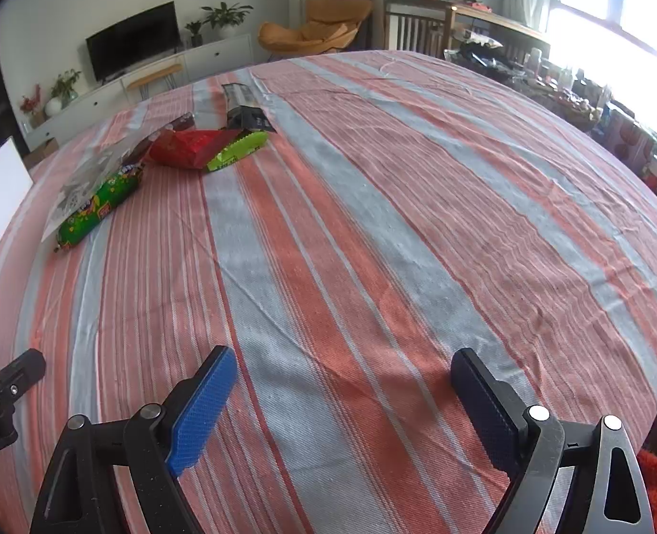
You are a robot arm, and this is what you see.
Input: Point x=228, y=165 is how far from the camera (centimetres)? No need to be exact.
Output: It's about 22 cm away.
Input: Point x=478, y=96 and point x=414, y=298: which one is nearer to the camera?
Output: Point x=414, y=298, by the look of it.
Input: Guess how far point x=555, y=237 is from the lens. Measure in centimetres. No need to be exact.
Output: Looks like 16 cm.
Input: Tell me the depth offset from point x=472, y=269 to point x=227, y=51. Measure in centimetres. No need to be exact.
Output: 184 cm, approximately.
Input: Point x=352, y=428: less than 7 cm from camera? (Y/N)
Output: N
